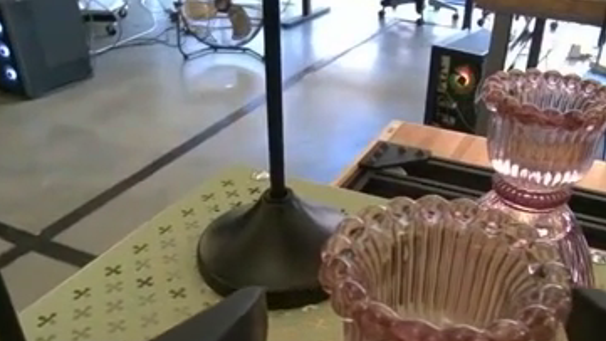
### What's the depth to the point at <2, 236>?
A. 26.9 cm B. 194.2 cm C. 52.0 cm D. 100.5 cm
B

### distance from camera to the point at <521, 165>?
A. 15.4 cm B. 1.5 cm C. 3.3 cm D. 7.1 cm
A

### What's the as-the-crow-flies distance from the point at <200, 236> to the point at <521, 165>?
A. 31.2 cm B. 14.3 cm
B

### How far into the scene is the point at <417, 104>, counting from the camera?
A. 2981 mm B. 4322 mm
A

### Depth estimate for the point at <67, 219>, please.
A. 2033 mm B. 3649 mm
A

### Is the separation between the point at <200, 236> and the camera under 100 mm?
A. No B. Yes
A

